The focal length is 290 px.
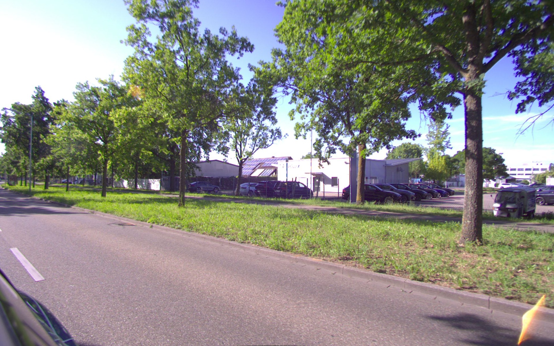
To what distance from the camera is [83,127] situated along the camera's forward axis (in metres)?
18.5

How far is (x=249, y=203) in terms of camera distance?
58.1 feet

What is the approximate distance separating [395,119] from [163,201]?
50.1 feet

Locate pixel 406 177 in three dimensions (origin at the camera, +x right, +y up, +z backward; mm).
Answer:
(22812, -902, -49188)

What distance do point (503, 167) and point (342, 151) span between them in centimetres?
5464

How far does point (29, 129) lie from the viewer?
3416 centimetres

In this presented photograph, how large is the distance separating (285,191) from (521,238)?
759 inches

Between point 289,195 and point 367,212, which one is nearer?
point 367,212

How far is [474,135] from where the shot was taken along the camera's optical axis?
604 centimetres

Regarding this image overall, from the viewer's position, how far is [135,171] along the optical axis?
42.2m

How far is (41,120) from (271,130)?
30.4 meters

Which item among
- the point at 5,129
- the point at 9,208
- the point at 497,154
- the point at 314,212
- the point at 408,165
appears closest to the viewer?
the point at 314,212

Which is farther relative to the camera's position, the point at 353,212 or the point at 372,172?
the point at 372,172

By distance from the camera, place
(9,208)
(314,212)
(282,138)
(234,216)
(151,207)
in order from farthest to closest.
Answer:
(282,138) > (9,208) > (151,207) > (314,212) > (234,216)

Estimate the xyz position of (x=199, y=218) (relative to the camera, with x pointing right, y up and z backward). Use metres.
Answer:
(-2.72, -1.66, -10.67)

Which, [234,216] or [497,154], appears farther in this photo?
[497,154]

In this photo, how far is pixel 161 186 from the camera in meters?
42.4

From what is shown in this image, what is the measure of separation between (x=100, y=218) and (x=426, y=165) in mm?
50915

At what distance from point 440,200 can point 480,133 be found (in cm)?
2730

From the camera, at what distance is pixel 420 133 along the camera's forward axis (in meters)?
14.1

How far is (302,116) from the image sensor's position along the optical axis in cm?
1942

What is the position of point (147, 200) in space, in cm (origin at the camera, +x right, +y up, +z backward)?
(-874, -192, -2014)

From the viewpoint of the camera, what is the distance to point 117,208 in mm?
13710
